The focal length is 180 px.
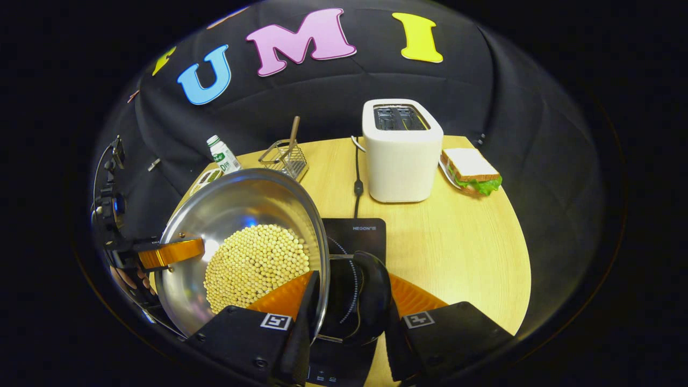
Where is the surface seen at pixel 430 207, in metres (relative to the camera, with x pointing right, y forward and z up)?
(0.169, 0.313, -0.021)

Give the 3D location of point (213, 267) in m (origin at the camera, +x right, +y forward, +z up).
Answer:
(-0.198, 0.183, -0.118)

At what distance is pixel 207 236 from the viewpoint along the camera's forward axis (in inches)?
8.19

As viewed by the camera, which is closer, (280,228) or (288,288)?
(288,288)

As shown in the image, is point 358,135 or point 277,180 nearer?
point 277,180

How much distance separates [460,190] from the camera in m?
0.319

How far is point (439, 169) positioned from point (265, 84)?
2.329 ft

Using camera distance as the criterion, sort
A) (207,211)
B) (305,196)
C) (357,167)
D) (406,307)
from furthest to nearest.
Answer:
(357,167) → (207,211) → (305,196) → (406,307)

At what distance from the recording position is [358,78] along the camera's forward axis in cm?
49.4

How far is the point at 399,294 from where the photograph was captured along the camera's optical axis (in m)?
0.090

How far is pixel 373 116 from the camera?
0.278 metres

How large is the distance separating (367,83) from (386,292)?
2.286ft

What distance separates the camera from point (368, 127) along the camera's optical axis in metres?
0.247

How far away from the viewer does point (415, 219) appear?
30.2 centimetres

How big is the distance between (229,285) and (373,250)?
20.9cm

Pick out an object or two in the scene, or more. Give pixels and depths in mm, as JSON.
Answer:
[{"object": "sandwich", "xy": [471, 170], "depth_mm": 286}, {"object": "white toaster", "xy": [401, 150], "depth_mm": 230}, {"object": "black induction cooktop", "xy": [360, 234], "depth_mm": 252}]

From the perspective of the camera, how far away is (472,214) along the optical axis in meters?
0.277

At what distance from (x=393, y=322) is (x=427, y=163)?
24.3 centimetres
